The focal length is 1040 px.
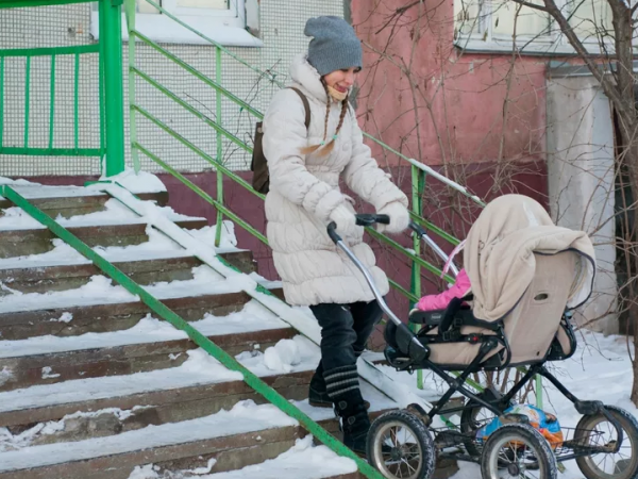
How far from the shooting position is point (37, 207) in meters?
5.88

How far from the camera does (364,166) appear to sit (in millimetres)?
4824

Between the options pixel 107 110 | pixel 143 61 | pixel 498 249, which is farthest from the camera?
pixel 143 61

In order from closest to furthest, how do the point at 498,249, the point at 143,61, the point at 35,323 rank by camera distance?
the point at 498,249 → the point at 35,323 → the point at 143,61

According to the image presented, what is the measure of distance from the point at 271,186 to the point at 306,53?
2.02 ft

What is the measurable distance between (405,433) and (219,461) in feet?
2.62

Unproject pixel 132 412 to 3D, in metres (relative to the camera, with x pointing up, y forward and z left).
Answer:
(-0.74, 4.46, 0.80)

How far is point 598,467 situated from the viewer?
4.62m

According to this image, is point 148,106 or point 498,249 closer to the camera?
point 498,249

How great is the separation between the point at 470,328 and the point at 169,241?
2.25m

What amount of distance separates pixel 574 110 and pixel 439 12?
5.39 feet

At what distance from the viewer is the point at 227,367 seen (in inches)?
193

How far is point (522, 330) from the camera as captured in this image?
4176 mm

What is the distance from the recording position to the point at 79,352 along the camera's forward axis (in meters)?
4.71

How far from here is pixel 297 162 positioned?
14.5ft

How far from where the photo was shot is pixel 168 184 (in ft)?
24.7

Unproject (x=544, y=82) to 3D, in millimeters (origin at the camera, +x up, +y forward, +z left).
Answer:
(1471, 9789, -2120)

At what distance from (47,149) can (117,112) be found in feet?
1.63

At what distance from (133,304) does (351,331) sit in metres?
1.23

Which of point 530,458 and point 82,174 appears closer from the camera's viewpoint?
point 530,458

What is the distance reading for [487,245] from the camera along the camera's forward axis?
13.6ft

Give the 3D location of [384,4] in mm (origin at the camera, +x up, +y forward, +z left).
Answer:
(1915, 8523, -534)

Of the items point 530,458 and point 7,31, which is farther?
point 7,31
